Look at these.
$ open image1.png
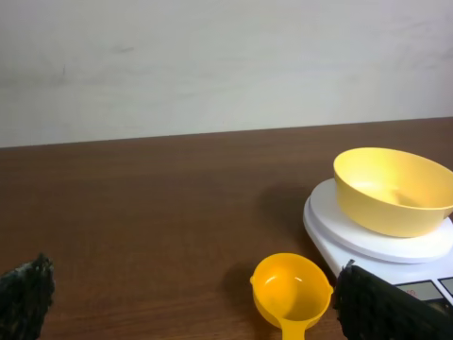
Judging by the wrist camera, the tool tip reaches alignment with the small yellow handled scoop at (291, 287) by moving down.
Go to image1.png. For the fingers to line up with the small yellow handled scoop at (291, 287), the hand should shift 8.0 cm to the right.
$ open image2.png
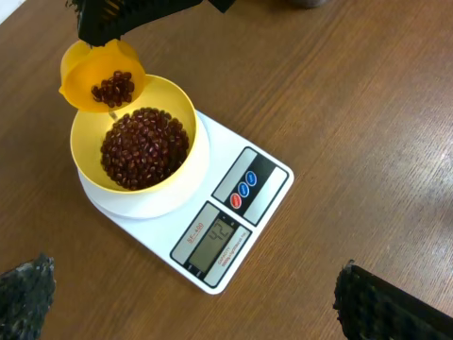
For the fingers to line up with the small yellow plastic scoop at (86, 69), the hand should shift 8.2 cm to the left.
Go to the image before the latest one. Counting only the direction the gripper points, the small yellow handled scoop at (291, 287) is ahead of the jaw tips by 12.1 cm.
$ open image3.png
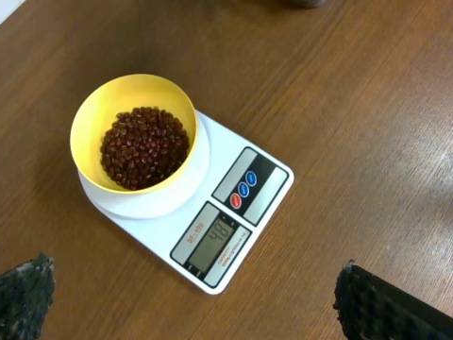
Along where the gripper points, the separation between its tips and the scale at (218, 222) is 18.6 cm.
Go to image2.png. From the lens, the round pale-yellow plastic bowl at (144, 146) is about 31.1 cm away.
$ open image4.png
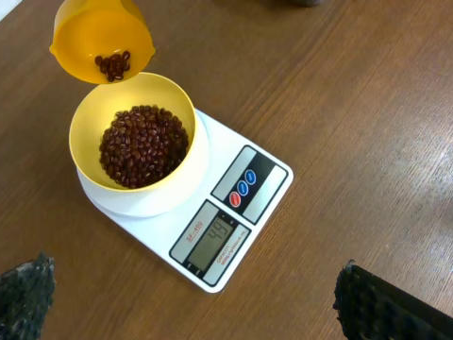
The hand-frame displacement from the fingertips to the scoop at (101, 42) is 6.5 cm to the left, 5.9 cm up and 14.9 cm forward.
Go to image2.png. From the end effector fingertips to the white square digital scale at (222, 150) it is 24.5 cm.
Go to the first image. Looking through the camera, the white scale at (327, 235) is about 32.4 cm away.
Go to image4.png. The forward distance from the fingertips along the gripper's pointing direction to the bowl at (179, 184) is 19.6 cm.
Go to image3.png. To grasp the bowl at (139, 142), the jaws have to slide left.
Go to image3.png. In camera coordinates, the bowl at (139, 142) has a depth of 31.3 cm.
